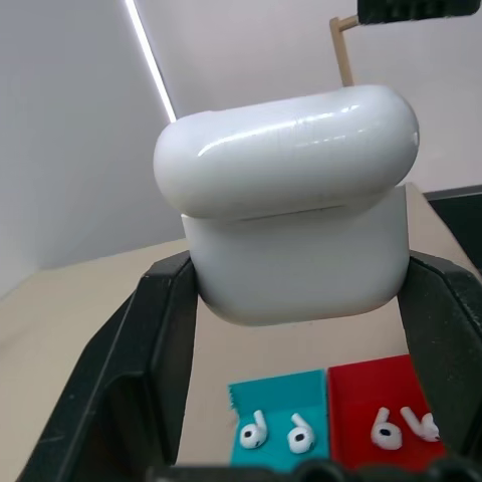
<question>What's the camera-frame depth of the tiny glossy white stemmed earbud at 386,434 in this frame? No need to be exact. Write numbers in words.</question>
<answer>nine inches</answer>
